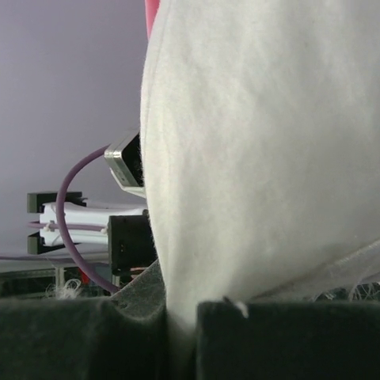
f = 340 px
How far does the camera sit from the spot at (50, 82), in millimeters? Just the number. 746
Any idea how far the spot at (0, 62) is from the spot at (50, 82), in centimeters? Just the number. 9.6
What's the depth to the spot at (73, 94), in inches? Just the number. 30.3
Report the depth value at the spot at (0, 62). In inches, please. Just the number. 27.8
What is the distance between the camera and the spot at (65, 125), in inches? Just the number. 31.1
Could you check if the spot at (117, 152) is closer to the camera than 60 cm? Yes
